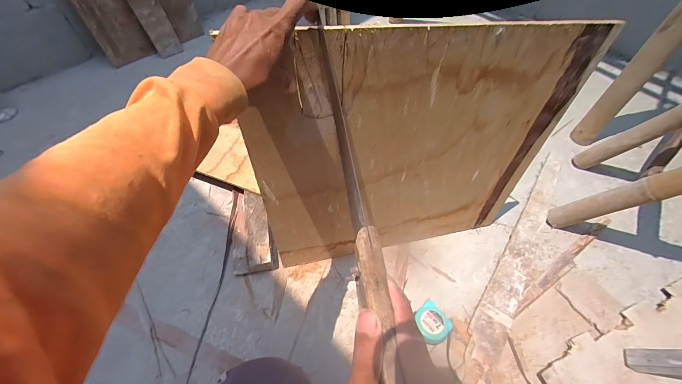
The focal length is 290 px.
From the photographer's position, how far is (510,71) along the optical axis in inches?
18.15

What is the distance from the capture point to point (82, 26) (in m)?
1.059

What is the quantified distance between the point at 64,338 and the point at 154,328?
56.8 centimetres

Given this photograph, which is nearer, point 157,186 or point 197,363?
point 157,186

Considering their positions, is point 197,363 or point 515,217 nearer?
point 197,363

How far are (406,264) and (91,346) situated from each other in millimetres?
666

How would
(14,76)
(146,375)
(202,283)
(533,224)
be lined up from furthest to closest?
(14,76) → (533,224) → (202,283) → (146,375)

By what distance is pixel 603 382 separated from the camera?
1.933 feet

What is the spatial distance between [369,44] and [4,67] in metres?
1.274

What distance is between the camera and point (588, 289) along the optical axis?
737mm

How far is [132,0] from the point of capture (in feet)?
3.456

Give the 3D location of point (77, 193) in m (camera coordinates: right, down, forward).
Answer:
(-0.148, 0.001, 0.162)

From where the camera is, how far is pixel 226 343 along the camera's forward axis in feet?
2.066

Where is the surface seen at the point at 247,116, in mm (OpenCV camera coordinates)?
(-129, -104, 397)

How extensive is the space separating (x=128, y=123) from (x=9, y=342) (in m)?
0.134

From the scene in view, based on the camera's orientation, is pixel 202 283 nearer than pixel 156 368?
No

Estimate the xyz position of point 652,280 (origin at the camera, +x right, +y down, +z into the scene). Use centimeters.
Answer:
(85.2, 24.1, 78.9)

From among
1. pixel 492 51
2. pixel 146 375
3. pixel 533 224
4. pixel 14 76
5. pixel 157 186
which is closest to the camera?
pixel 157 186

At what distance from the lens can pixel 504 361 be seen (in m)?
0.614

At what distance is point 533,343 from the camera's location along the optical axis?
649 millimetres

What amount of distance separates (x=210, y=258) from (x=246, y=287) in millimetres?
129

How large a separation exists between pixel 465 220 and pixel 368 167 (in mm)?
391

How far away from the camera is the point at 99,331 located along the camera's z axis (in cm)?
19.5
